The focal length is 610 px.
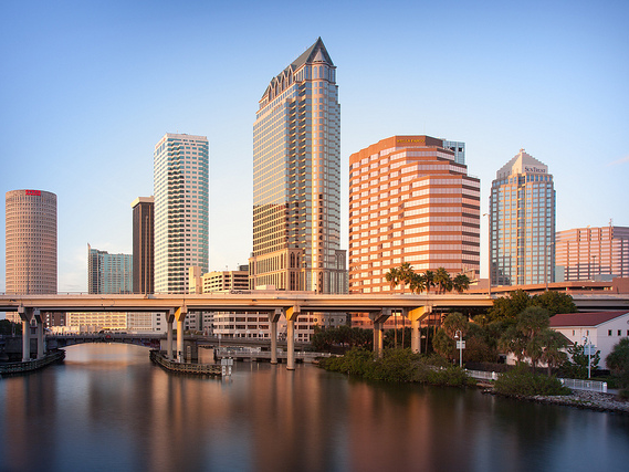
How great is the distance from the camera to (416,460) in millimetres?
44983

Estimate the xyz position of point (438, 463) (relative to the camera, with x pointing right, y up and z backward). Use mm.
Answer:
(9051, -16636, -44148)

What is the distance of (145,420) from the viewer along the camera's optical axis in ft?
202

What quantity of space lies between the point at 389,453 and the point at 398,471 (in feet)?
16.9

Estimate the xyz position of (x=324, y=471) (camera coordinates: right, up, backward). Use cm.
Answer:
(69, -1629, -4193)

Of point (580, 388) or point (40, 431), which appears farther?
point (580, 388)

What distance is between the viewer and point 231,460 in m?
44.9

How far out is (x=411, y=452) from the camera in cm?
4736

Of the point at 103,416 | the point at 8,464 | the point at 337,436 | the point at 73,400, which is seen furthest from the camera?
the point at 73,400

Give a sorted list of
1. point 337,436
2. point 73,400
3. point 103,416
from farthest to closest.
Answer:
point 73,400 > point 103,416 > point 337,436

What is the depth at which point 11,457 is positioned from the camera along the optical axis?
1829 inches

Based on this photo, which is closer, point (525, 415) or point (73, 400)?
point (525, 415)

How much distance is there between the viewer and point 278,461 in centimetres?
4458

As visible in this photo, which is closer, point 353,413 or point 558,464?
point 558,464

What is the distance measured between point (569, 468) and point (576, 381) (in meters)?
35.0

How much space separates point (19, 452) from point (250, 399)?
32252 millimetres

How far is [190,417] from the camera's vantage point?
2471 inches

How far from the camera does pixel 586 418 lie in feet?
197

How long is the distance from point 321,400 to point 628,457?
37.5 metres

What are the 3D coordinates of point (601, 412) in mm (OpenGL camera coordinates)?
(30035, -18473, -62854)

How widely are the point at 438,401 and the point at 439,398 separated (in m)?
2.85

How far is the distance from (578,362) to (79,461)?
2455 inches

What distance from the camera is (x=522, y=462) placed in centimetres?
4480
